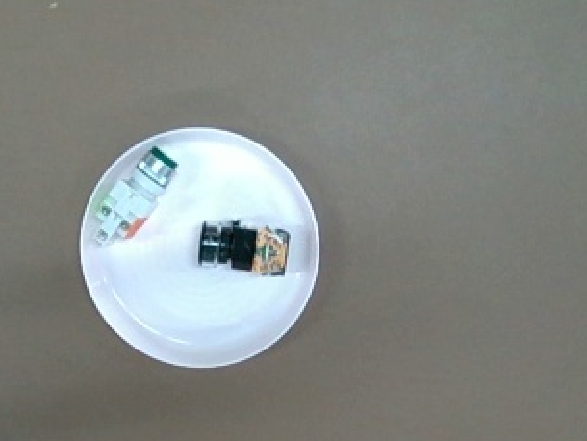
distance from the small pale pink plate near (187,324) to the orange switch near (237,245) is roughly 81 mm
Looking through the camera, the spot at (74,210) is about 583 mm away.
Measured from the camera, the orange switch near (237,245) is 561 mm away.
